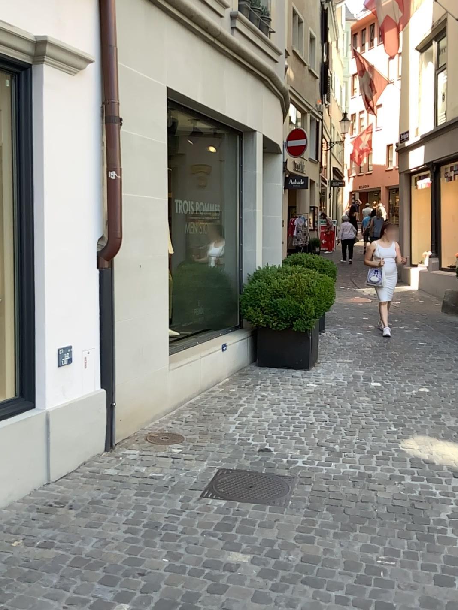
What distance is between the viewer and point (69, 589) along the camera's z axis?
9.81ft

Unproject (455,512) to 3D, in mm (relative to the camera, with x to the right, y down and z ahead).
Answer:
(1265, 1157, 3864)

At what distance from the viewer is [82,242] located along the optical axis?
14.8ft

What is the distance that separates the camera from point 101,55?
4.54 m

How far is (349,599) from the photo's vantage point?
2963 mm

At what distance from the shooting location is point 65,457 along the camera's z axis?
437cm

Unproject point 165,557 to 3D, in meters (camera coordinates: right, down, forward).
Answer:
(-0.30, 1.19, 3.28)

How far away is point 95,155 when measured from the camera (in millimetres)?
4616

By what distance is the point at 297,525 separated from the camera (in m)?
3.66

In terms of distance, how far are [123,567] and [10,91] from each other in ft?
9.05

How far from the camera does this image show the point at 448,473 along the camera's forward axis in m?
4.44

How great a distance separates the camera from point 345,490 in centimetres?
416

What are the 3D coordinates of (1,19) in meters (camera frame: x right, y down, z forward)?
(-1.20, -1.51, 3.58)
